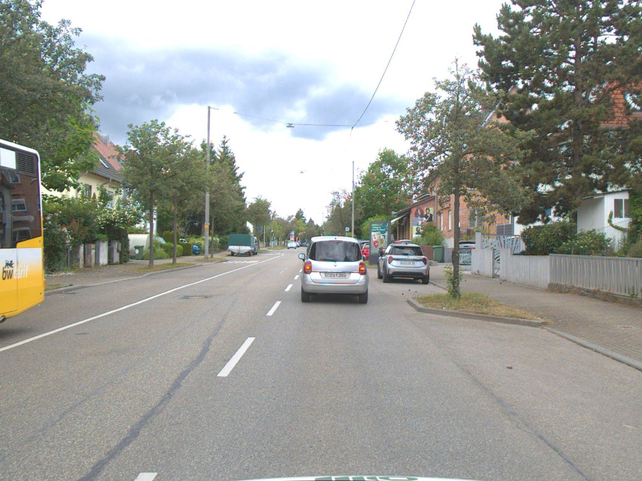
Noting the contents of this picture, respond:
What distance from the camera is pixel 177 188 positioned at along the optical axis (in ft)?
99.9

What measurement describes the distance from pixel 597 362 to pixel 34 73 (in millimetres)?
13405

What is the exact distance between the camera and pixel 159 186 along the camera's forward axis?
97.4ft

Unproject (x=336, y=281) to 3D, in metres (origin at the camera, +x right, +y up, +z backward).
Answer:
(0.36, -0.90, -15.06)

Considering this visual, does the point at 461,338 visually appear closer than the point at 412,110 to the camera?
Yes

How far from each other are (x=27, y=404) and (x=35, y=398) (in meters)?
0.26

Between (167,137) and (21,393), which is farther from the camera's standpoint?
(167,137)

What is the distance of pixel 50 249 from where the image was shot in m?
11.0

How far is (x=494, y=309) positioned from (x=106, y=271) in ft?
69.9

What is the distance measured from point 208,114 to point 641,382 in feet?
137

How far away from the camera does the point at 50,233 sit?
11.2m

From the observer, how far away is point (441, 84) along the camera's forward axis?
15.0m

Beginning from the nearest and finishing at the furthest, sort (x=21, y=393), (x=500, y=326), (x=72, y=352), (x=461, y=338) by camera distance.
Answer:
1. (x=21, y=393)
2. (x=72, y=352)
3. (x=461, y=338)
4. (x=500, y=326)

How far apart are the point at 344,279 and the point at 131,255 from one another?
24.3m

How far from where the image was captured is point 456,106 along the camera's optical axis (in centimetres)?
1528

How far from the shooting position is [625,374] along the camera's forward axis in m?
8.01

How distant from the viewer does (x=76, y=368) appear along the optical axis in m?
7.82

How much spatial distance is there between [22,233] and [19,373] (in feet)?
10.5

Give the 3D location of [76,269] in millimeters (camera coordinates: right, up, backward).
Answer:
(-10644, -1188, -28380)

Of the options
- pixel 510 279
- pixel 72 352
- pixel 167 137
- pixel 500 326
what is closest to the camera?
pixel 72 352

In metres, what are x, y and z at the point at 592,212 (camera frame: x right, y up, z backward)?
(8.92, 0.88, -21.08)

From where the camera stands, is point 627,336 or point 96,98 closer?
point 627,336

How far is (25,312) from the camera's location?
10093 millimetres
